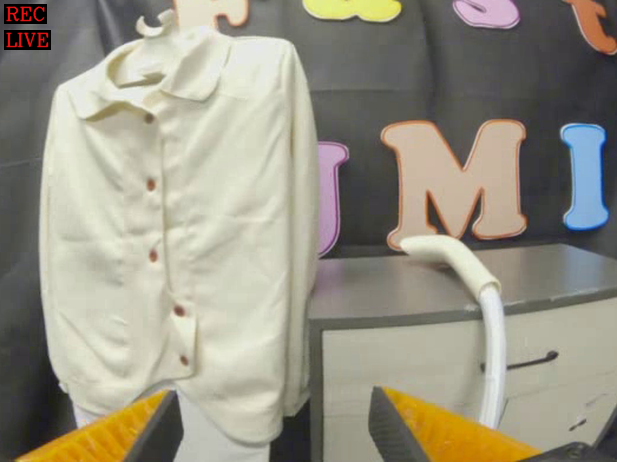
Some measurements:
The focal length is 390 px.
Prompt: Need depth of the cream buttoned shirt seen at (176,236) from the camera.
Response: approximately 46.6 cm

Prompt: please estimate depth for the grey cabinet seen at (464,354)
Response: approximately 43.4 cm

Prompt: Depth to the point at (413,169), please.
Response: approximately 84.2 cm

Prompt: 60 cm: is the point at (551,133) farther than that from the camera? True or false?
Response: true

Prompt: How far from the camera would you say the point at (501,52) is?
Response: approximately 78.7 cm

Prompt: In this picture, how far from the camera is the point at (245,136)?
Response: approximately 46.4 cm

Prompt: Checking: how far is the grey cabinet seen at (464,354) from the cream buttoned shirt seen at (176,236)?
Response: approximately 40.1 cm

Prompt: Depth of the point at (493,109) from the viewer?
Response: approximately 81.0 cm

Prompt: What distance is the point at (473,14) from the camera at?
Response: approximately 77.4 cm

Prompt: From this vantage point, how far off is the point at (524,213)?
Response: approximately 84.1 cm

